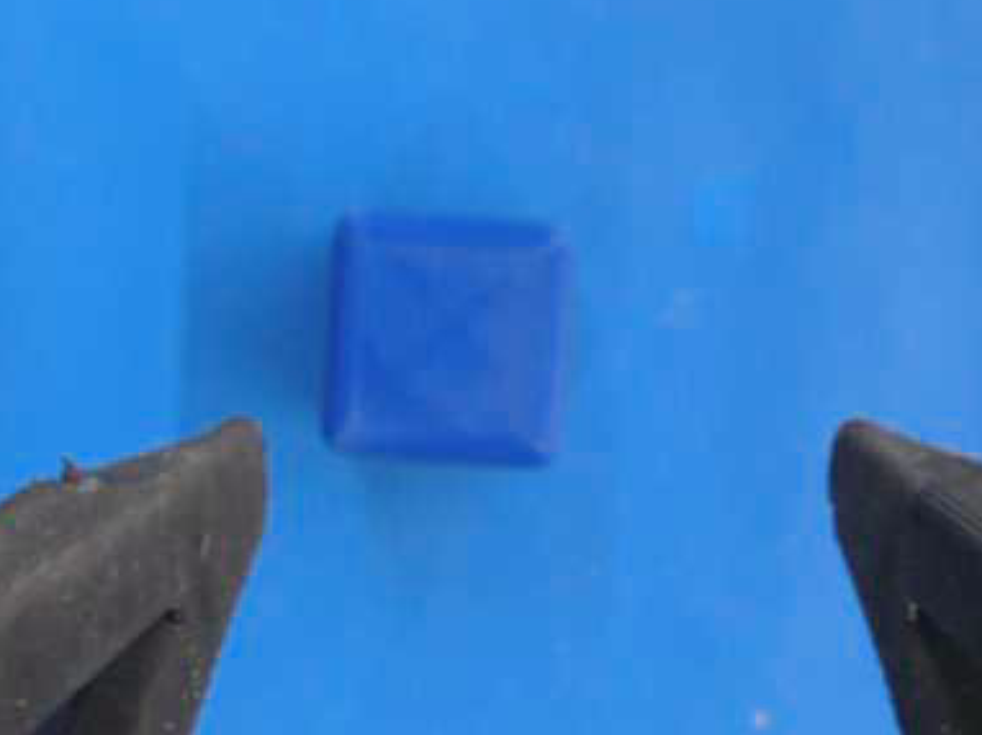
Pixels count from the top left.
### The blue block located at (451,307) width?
approx. 34 mm

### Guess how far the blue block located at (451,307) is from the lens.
approx. 246 mm

